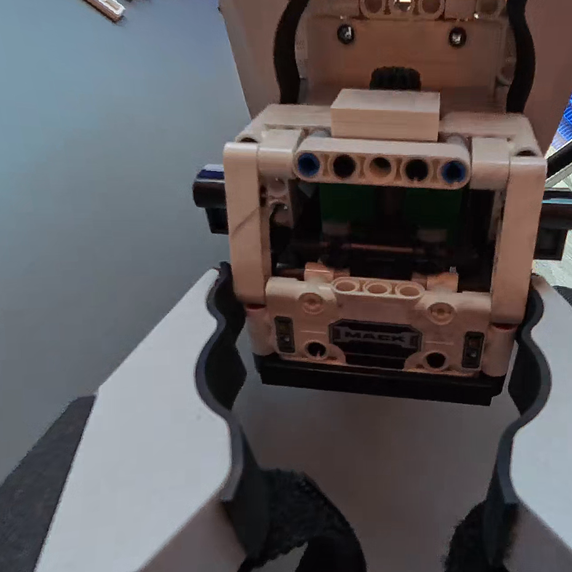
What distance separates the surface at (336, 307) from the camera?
12.4 centimetres
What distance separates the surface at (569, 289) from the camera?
50.2 centimetres
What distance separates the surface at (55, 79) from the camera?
19.4 centimetres
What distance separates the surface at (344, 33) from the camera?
14.9 centimetres
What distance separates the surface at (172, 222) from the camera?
19.0 centimetres
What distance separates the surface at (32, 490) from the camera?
7.8 centimetres
